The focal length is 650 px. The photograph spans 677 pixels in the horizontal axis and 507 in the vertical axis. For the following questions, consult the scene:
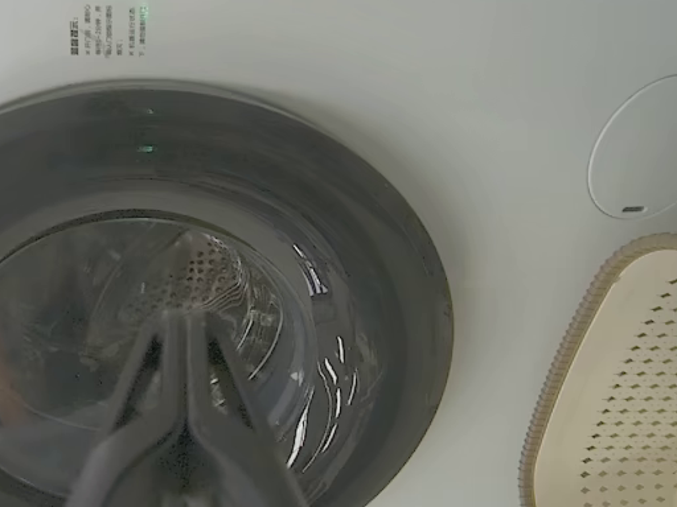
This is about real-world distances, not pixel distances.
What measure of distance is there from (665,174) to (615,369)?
0.148 meters

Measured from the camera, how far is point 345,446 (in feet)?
1.841

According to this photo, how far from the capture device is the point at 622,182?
1.782ft

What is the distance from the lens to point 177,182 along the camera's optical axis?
0.406 metres

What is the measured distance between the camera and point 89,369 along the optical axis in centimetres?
51.3

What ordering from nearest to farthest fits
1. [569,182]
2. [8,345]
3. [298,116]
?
1. [298,116]
2. [8,345]
3. [569,182]

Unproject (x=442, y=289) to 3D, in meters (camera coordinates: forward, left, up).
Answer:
(0.491, -0.069, -0.026)

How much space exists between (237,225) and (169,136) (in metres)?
0.094

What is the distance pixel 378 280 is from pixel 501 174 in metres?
0.114

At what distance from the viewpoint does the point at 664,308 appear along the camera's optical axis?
20.78 inches

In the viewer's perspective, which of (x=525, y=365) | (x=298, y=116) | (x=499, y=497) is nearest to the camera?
(x=298, y=116)

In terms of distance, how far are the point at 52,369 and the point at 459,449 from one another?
14.73 inches

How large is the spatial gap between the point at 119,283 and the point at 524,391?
1.195 feet

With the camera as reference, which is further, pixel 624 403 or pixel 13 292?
pixel 624 403

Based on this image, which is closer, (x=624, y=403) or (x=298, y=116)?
(x=298, y=116)

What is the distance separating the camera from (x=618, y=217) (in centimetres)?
55.9

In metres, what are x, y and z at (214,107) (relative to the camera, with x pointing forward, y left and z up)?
(0.373, 0.071, 0.085)

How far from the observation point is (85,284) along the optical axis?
1.549ft

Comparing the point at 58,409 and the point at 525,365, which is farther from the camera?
the point at 525,365

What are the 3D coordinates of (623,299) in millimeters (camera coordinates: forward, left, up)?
(517, -192, -33)

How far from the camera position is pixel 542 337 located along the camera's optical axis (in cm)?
59.5

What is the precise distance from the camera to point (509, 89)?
0.475 metres

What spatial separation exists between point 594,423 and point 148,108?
433mm
